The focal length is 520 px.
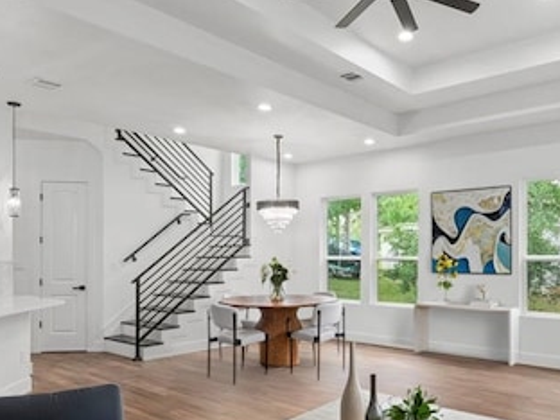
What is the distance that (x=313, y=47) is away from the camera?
4.30 meters

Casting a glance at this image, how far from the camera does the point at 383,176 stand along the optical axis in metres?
7.41

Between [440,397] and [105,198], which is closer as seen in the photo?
[440,397]

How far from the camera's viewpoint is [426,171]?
6843 mm

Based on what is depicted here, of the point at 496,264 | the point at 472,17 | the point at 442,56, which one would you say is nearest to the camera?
the point at 472,17

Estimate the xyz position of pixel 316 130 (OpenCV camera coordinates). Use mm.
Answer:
(477, -936, 6255)

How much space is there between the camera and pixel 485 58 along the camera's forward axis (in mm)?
4868

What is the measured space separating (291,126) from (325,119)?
56 centimetres

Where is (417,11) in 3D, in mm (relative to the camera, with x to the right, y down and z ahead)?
(1118, -1581, 4133)

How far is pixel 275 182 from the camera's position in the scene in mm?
8528

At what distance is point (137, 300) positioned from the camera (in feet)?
22.6

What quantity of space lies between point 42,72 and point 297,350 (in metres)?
3.73

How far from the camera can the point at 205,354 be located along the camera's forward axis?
22.7ft

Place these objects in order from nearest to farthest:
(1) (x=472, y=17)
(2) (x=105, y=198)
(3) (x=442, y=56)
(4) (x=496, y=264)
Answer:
(1) (x=472, y=17), (3) (x=442, y=56), (4) (x=496, y=264), (2) (x=105, y=198)

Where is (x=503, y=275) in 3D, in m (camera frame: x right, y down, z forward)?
(2.71, 0.79, 5.95)

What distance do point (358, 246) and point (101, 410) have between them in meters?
5.66

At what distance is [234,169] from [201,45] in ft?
15.9

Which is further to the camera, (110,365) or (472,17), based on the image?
(110,365)

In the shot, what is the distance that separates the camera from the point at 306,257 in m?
8.46

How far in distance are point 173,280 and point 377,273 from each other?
299 centimetres

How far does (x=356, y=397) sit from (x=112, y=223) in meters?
6.16

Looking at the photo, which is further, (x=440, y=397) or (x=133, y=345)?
(x=133, y=345)

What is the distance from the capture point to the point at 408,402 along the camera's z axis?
2.48 meters
